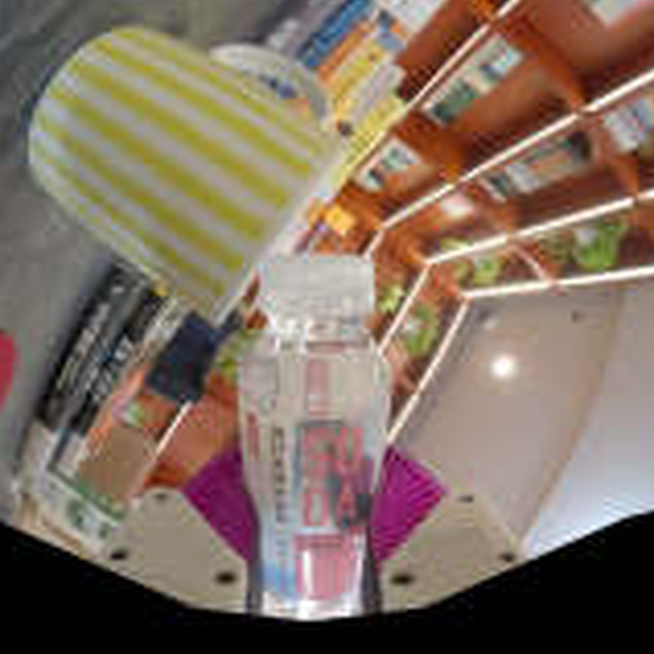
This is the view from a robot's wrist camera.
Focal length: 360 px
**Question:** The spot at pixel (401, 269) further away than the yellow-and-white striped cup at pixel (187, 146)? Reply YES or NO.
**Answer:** YES

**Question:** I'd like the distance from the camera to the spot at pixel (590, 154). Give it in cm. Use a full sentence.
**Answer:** The spot at pixel (590, 154) is at a depth of 106.8 cm.

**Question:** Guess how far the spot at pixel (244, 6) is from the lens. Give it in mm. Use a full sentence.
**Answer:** The estimated depth of the spot at pixel (244, 6) from the camera is 124 mm.

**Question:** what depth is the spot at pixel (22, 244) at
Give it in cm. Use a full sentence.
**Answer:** The z-distance from the camera to the spot at pixel (22, 244) is 10.8 cm.

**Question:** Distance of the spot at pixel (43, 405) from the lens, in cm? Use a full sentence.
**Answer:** The z-distance from the camera to the spot at pixel (43, 405) is 21.6 cm.

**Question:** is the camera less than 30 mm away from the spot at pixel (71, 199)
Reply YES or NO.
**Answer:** NO

